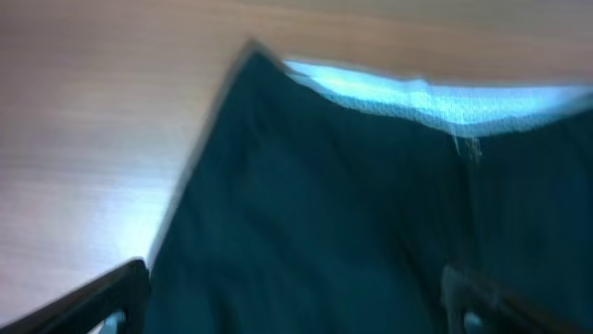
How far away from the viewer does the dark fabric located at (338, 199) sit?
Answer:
Around 0.282 m.
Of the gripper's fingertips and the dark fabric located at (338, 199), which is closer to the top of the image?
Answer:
The dark fabric located at (338, 199).
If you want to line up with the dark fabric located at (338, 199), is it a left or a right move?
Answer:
Right.
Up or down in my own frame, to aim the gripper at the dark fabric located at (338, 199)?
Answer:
Down.
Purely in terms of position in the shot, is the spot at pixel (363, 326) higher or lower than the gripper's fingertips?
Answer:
Lower.
